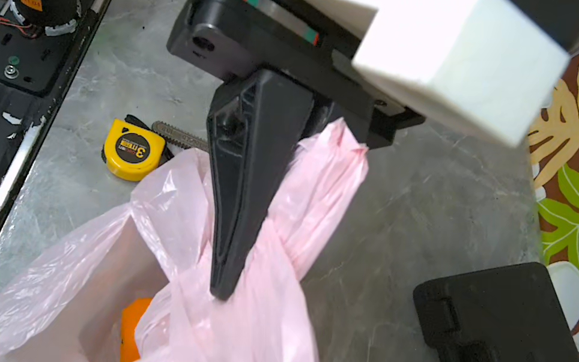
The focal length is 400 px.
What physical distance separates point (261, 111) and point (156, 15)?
18.07 inches

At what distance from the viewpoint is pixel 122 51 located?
488 mm

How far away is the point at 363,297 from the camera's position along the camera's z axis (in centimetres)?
50.0

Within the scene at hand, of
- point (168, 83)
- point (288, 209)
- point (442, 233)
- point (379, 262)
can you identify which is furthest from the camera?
point (442, 233)

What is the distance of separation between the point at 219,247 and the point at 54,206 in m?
0.316

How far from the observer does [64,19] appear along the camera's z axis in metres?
0.440

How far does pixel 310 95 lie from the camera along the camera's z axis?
147 mm

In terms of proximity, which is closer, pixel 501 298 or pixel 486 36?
pixel 486 36

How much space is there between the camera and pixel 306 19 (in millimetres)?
147

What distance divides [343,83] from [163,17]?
1.492 feet

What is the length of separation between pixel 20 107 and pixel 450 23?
1.518 ft

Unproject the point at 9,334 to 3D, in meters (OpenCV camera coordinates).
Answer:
(-0.135, 0.069, 0.186)

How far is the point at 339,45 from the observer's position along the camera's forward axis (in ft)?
0.501

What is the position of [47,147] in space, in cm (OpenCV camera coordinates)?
(-25.5, -3.3, 41.1)

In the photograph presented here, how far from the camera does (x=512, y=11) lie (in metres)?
0.075

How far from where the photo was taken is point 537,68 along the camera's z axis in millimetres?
81

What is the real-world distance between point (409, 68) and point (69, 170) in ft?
1.372

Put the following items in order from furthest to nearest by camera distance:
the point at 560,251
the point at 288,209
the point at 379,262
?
the point at 560,251 > the point at 379,262 > the point at 288,209

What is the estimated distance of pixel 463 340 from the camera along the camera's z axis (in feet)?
1.513

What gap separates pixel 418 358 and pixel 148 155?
392 millimetres

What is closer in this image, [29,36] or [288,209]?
[288,209]

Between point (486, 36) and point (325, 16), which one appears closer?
point (486, 36)

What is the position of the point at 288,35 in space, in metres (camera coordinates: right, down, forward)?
(-0.001, -0.047, 0.143)
